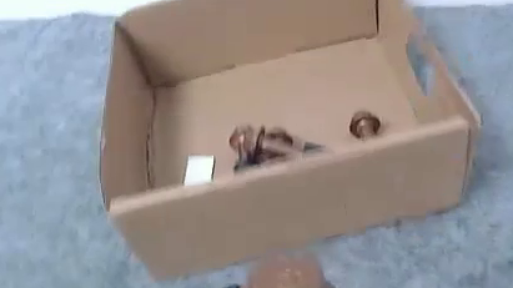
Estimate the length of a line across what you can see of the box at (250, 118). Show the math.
True size: about 19.7 cm
Endpoints: (102, 156), (447, 70)
Size in the image = sqrt((447 - 102)^2 + (156 - 70)^2) = 356 px
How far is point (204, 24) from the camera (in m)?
0.419
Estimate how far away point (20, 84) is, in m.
0.466
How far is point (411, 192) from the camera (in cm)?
30.9
